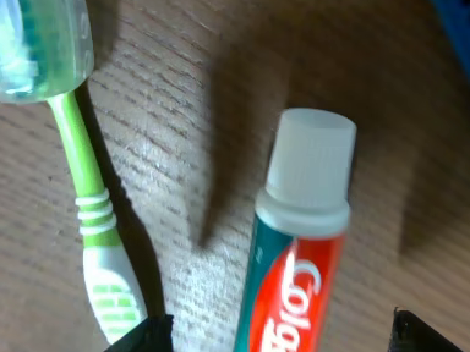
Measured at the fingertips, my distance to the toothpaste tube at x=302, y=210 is 0.03 m.
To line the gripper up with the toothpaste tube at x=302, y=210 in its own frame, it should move 0.01 m to the right and 0.03 m up.
